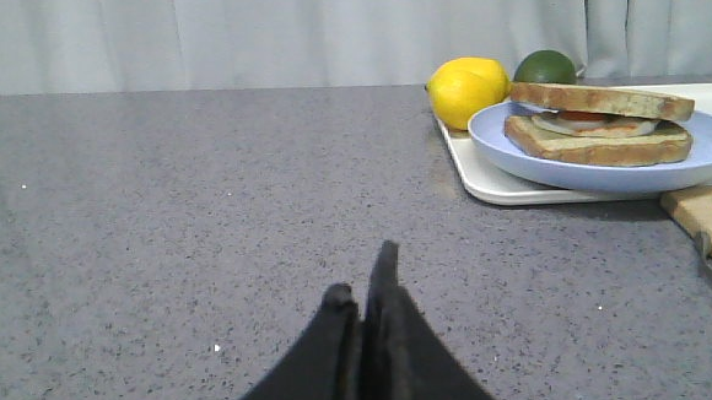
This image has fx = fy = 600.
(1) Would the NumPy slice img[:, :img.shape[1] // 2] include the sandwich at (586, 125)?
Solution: No
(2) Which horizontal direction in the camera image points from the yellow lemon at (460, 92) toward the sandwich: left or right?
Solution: Right
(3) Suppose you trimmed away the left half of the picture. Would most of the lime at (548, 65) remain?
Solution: Yes
